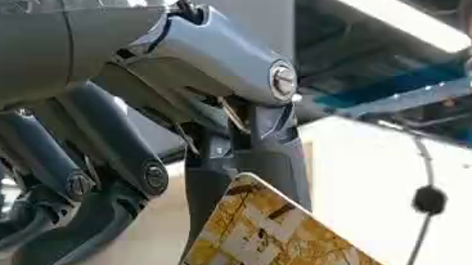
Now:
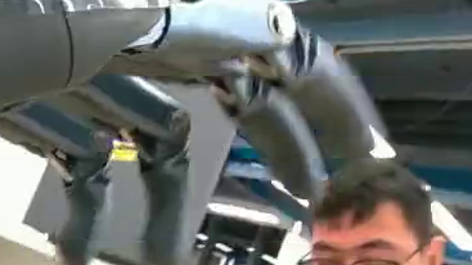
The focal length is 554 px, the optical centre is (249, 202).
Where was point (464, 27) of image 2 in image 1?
out of view
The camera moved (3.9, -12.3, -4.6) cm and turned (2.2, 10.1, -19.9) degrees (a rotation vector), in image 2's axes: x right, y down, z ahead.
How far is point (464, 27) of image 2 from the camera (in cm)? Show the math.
Same point in image 1: out of view, so can't triangulate
Estimated depth ≈ 231.9 cm
